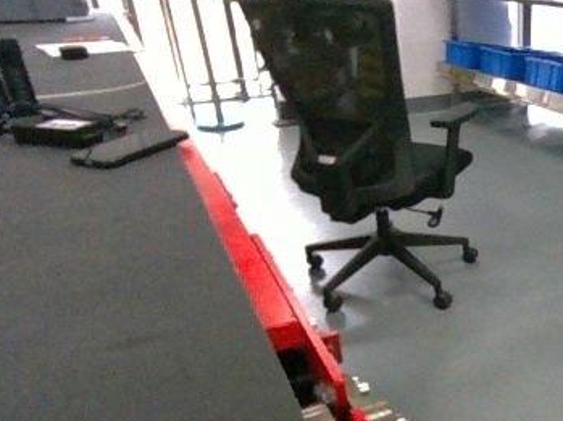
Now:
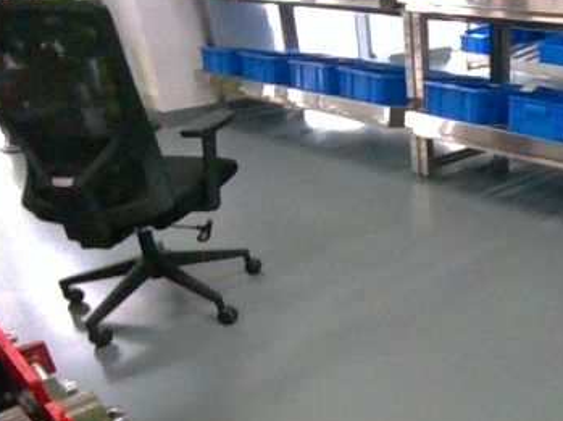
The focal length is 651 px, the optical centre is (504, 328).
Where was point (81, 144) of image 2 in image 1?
[346, 126]
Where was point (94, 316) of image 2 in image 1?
[330, 283]
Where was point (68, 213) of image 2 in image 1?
[325, 188]
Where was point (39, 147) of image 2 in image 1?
[312, 126]
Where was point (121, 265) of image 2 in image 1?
[358, 239]
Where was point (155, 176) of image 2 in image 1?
[403, 161]
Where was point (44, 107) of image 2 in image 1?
[322, 90]
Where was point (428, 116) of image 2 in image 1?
out of view
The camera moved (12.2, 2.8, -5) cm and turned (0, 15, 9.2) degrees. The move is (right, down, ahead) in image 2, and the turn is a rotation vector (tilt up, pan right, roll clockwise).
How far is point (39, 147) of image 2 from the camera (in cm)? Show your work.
Same point in image 1: (312, 126)
Lens distortion: small
Corrected for the turn = (312, 126) rotated by (0, -15, -9.2) degrees = (71, 152)
Disparity in x = 71 - 39 = 32 px
Pixels from centre = 71 - 504 = -433 px
Depth = (focal length × move right - pixels from centre × move ahead) / disparity = (651 × 12.2 - (-433) × (-5)) / 32 = (7942.2 - 2165) / 32 = 5777.2 / 32 = 180.5 cm
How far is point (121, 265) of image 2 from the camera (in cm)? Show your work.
Same point in image 1: (358, 239)
Lens distortion: small
Corrected for the turn = (358, 239) rotated by (0, -15, -9.2) degrees = (149, 271)
Disparity in x = 149 - 121 = 28 px
Pixels from centre = 149 - 504 = -355 px
Depth = (focal length × move right - pixels from centre × move ahead) / disparity = (651 × 12.2 - (-355) × (-5)) / 28 = (7942.2 - 1775) / 28 = 6167.2 / 28 = 220.3 cm
